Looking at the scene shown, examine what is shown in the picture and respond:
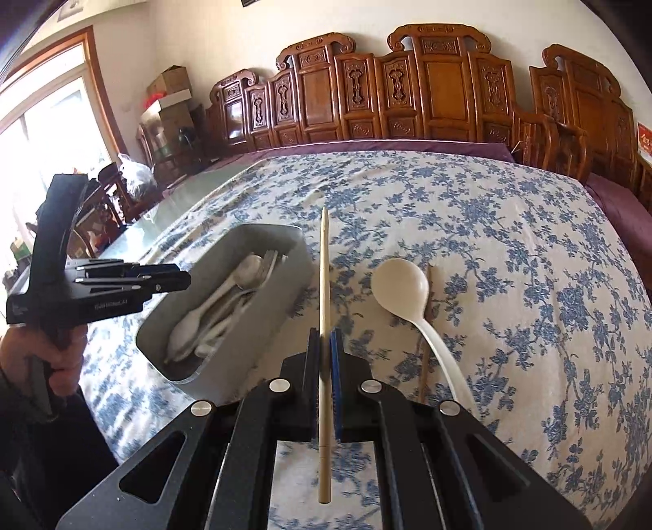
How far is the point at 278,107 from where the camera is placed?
1.31m

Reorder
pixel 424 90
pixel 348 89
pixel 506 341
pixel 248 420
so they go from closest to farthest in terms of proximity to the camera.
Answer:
pixel 248 420
pixel 506 341
pixel 424 90
pixel 348 89

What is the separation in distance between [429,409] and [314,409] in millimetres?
37

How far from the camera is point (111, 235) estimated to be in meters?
0.96

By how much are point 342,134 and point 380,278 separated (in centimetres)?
125.8

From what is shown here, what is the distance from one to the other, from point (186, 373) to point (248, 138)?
174.0cm

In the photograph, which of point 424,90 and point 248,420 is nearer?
point 248,420

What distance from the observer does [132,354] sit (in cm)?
25.8

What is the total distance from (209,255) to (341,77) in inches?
51.44

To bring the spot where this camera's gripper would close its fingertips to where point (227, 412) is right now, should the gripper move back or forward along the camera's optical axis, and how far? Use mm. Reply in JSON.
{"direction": "back", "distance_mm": 59}

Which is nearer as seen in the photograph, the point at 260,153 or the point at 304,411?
the point at 304,411

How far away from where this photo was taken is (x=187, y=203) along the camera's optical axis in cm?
66.8

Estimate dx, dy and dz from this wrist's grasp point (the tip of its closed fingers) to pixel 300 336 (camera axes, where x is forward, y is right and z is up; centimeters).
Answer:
(10.8, -2.4, -2.3)

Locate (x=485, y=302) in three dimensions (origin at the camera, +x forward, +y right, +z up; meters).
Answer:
(0.213, 0.162, -0.027)

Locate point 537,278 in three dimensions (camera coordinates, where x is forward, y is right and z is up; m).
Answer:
(0.211, 0.244, -0.004)

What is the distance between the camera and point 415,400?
16.7 cm

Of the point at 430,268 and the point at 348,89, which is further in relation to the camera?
the point at 348,89

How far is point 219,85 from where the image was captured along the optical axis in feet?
4.52

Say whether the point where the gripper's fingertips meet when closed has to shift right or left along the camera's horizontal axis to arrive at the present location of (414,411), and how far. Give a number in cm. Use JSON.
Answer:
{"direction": "right", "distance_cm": 2.8}

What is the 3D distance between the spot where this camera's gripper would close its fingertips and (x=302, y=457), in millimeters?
103

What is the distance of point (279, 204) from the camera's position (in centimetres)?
47.1

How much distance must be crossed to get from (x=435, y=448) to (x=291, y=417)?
0.151 feet

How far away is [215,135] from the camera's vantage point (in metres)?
1.67

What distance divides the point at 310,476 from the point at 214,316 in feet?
0.67

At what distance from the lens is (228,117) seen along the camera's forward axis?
4.982 ft

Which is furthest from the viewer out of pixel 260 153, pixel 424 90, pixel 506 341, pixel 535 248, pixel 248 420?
pixel 260 153

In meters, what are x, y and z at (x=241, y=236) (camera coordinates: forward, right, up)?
(0.328, -0.113, 0.053)
